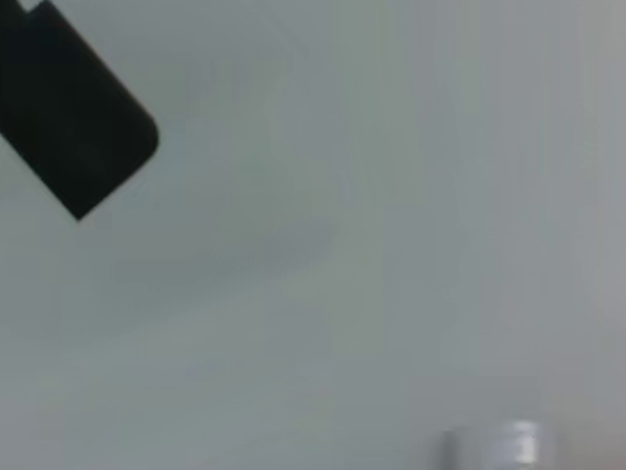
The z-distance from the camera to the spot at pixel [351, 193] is 21.4 cm.
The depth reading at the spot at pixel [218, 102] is 21.7 cm.
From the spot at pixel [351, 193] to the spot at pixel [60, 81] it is 9.8 cm.
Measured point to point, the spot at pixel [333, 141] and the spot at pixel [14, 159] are 5.0 cm apart.
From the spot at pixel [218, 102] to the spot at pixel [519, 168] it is 4.8 cm.
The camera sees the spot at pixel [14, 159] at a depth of 21.2 cm.
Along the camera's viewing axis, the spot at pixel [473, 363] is 20.9 cm out.
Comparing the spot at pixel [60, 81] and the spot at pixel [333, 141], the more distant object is the spot at pixel [333, 141].
